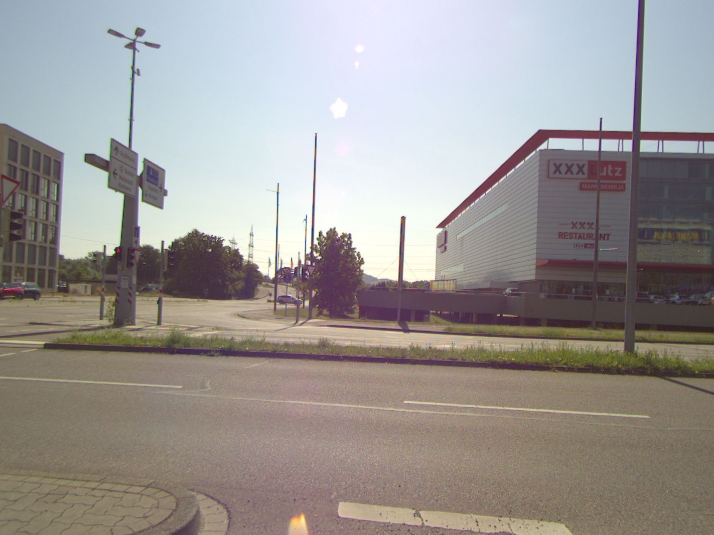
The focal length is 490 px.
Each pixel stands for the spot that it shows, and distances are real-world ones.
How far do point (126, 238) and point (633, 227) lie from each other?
17637mm

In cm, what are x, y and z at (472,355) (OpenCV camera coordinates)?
(238, 175, 1027)

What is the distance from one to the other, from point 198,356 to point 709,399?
8.60m

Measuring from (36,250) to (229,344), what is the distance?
266 ft

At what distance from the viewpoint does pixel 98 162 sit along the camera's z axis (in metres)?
17.5

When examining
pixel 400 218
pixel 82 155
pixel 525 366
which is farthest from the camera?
pixel 400 218

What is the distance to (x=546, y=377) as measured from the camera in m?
8.88

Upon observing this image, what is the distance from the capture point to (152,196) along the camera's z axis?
21497mm

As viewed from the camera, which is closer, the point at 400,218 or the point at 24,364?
the point at 24,364

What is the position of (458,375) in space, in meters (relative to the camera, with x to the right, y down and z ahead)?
(1.76, 1.81, 8.64)

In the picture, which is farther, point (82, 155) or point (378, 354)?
point (82, 155)

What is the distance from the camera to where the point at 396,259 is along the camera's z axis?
96.1 ft

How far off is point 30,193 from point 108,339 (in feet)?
258

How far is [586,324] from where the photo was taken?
28235mm

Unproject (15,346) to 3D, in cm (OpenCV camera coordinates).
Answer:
(-739, 165, 1027)

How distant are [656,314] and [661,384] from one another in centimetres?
2804

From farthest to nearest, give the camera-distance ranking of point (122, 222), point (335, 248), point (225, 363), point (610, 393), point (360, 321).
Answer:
1. point (335, 248)
2. point (360, 321)
3. point (122, 222)
4. point (225, 363)
5. point (610, 393)

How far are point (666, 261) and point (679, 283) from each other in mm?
3687

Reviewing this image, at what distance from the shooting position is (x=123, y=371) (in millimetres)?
7682

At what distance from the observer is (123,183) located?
18863mm

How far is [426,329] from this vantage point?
946 inches

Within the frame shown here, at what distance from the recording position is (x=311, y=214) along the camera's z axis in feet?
103

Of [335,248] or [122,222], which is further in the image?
[335,248]
